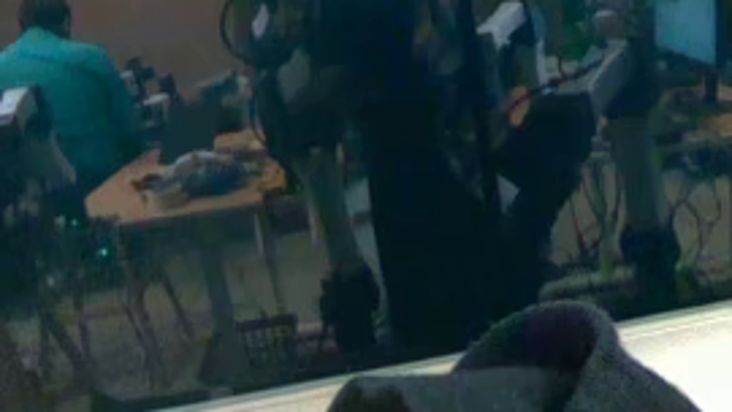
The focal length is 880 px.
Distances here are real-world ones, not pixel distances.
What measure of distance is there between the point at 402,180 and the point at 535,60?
103 millimetres

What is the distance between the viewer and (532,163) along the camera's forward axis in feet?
1.681

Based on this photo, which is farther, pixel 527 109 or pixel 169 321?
pixel 169 321

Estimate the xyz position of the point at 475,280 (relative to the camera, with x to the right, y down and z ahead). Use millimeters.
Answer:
(68, 45, 533)

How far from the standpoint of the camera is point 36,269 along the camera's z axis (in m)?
0.538

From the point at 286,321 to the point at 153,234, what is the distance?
91mm

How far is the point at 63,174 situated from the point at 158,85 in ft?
0.243

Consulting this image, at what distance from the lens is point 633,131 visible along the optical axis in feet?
1.659

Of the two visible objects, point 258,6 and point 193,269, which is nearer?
point 258,6

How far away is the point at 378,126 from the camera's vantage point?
508mm

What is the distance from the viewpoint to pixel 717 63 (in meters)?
0.493

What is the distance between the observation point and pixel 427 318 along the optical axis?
540 millimetres

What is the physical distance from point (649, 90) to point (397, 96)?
148 mm

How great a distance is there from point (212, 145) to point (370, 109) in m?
0.090

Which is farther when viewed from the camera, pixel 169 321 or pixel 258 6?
pixel 169 321

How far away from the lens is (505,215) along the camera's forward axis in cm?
52.2

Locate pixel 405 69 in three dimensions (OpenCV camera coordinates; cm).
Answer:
(2.3, -7.7, 49.9)

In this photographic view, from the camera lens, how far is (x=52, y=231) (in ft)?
1.743

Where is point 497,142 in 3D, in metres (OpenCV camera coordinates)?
(0.077, -0.037, 0.509)

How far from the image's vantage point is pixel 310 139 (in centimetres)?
51.2

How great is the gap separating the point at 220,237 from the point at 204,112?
0.240 feet
